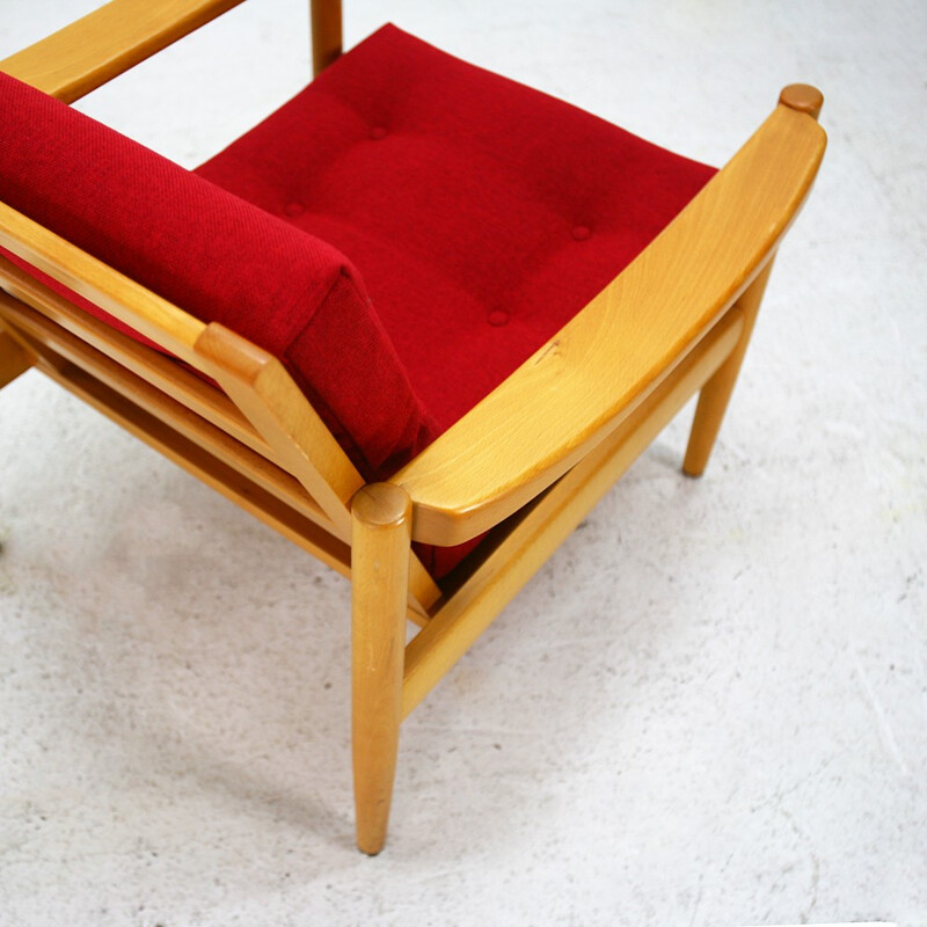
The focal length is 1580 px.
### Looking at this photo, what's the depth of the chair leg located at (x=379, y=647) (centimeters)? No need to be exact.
143

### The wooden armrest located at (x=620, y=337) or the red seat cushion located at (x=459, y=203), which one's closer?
wooden armrest

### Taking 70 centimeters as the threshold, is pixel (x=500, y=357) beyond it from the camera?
yes

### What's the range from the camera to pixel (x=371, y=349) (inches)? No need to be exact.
51

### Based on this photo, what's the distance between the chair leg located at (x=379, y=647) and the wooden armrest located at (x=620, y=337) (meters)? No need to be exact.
0.36

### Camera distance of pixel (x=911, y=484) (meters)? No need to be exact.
2.12

